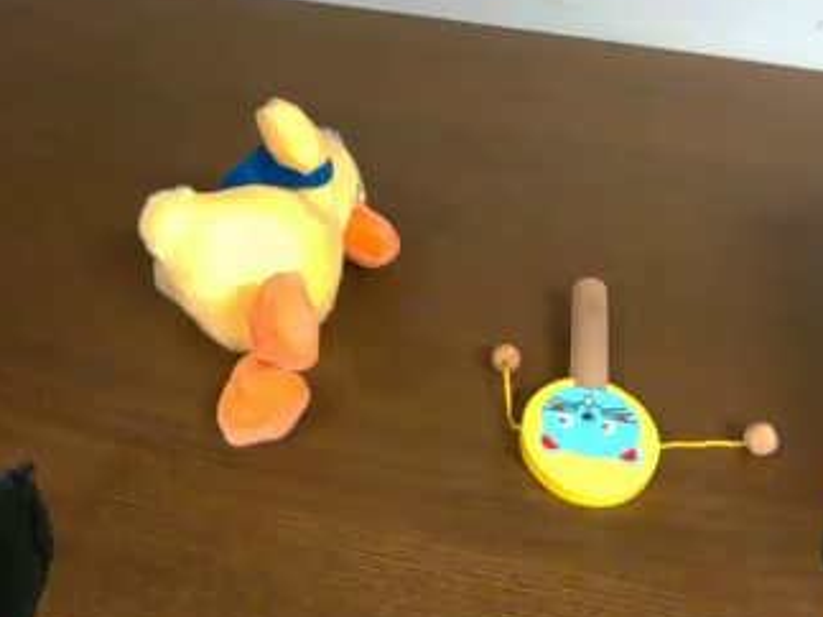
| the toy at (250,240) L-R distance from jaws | left 0.071 m |
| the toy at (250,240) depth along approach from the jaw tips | 0.199 m |
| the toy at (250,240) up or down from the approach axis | down |
